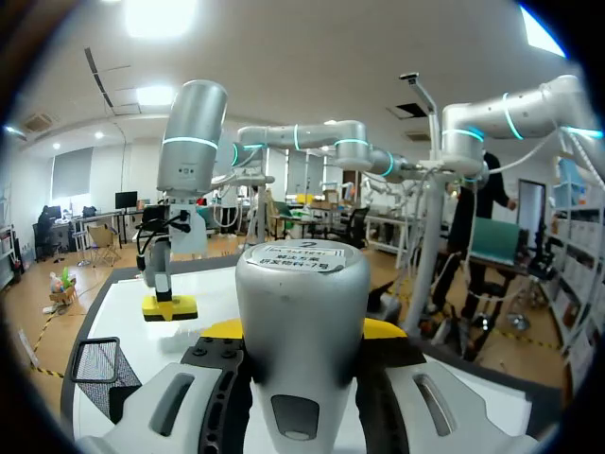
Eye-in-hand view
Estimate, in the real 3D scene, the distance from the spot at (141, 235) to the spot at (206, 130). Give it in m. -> 0.19
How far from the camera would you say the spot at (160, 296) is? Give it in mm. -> 238
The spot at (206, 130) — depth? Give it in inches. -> 10
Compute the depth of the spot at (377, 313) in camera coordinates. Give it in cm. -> 112
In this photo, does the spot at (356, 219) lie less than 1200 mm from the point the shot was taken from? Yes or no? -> No.
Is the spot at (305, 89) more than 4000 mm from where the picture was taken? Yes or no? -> No.
